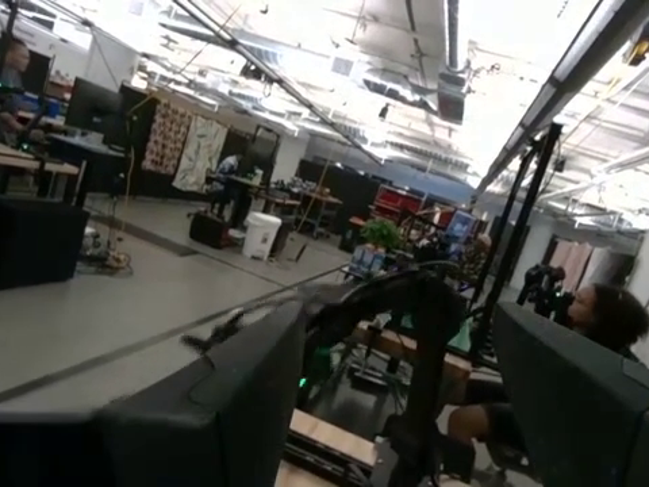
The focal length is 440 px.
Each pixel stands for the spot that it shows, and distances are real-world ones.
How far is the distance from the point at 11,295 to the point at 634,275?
5706 mm

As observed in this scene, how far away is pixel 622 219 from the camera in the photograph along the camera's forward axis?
193.23 inches

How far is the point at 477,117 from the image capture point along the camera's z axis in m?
5.38

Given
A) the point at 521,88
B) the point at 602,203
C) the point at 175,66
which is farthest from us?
the point at 175,66

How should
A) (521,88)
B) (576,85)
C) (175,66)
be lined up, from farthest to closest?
(175,66)
(521,88)
(576,85)

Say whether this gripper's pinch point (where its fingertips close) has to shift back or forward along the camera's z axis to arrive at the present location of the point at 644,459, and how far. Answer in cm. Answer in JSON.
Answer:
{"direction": "back", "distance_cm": 5.4}

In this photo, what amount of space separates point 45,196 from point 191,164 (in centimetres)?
181.3

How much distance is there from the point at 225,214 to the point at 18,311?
3.37m

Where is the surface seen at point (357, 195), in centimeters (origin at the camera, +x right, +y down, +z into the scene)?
(46.2, -64.9, 592.1)

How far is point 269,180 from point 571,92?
4.07 metres

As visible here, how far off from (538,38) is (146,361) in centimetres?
383.3

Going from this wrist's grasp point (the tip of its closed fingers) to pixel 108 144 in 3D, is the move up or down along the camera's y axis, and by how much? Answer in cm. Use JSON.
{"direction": "up", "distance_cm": 99.1}

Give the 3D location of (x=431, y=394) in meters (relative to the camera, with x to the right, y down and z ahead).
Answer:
(0.173, 0.241, 0.683)

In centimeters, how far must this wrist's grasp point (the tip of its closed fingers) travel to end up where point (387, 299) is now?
46.1

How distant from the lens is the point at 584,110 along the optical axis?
430.5cm

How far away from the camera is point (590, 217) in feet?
16.58

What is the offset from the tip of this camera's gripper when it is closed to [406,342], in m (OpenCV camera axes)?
(0.334, 0.407, 1.743)

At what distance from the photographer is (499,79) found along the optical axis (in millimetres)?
4449

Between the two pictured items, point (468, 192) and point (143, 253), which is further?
point (468, 192)

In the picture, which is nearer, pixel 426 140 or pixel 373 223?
pixel 373 223

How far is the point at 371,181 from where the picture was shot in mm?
5865

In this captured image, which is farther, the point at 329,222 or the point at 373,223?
the point at 329,222

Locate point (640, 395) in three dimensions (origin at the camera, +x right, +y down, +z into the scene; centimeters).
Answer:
(4.5, 2.2, 5.8)

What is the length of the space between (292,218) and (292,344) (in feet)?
19.46

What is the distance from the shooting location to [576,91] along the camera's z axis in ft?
8.25

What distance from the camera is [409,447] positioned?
731mm

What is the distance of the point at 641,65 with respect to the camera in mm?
3213
